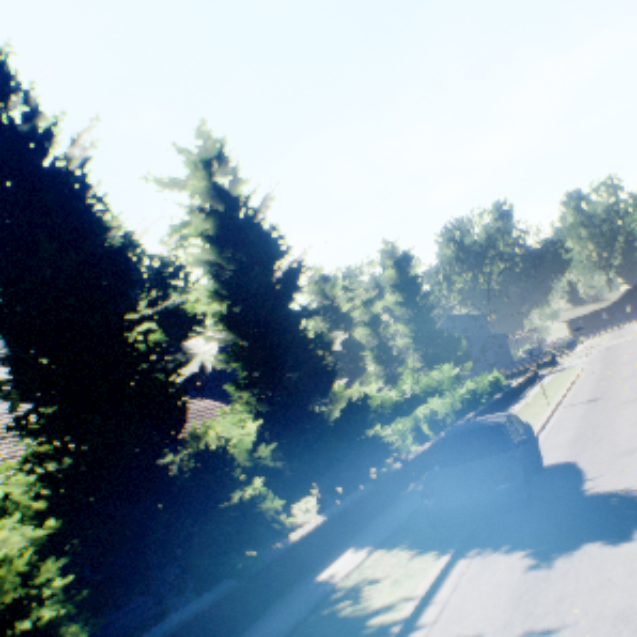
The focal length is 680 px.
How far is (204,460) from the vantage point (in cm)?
1215

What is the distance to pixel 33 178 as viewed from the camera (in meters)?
12.4

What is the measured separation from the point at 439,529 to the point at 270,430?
7.06 metres

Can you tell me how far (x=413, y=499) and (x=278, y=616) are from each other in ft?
22.4

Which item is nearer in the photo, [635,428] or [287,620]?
[287,620]

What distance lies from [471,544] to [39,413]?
7107 mm

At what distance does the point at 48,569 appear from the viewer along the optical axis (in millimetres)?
8401

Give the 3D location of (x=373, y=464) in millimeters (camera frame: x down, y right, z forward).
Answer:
(4023, 1521, 18227)

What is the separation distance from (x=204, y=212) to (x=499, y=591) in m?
12.4

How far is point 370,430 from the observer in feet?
62.4

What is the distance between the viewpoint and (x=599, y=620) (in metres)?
6.14

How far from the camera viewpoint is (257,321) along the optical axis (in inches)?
701

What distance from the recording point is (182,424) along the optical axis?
12.6 m

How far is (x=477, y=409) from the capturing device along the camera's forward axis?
95.3ft

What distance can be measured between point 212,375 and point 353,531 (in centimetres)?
3484

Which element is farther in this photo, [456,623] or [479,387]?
[479,387]

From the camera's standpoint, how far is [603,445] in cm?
1484

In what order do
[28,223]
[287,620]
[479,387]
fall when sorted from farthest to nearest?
[479,387] > [28,223] > [287,620]

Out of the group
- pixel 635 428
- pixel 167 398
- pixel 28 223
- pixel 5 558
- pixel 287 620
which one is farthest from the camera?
pixel 635 428

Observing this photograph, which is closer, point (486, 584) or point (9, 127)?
point (486, 584)

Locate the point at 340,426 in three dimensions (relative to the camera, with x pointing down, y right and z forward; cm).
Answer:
(284, 64, 1753)

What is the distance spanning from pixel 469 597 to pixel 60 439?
6.87 m

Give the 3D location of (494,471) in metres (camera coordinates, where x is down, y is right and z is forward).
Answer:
(2.73, 3.12, 11.54)
